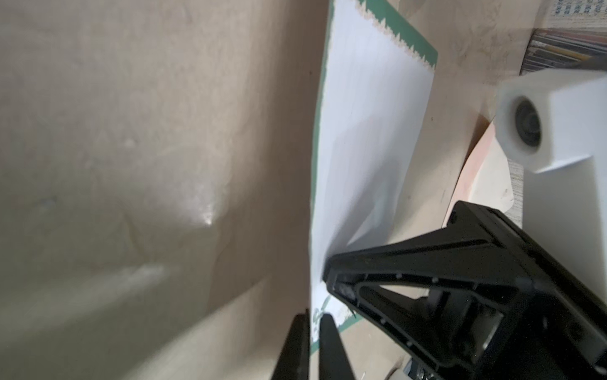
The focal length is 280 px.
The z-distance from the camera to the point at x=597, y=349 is 10 cm.
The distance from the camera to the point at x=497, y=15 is 23 cm.
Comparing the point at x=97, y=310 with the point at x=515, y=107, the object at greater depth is the point at x=515, y=107.
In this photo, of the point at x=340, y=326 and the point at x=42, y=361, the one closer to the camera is the point at x=42, y=361.
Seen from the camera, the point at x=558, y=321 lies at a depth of 11 cm.
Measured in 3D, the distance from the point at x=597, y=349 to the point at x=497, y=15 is 25 cm.
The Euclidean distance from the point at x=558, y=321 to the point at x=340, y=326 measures 11 cm.
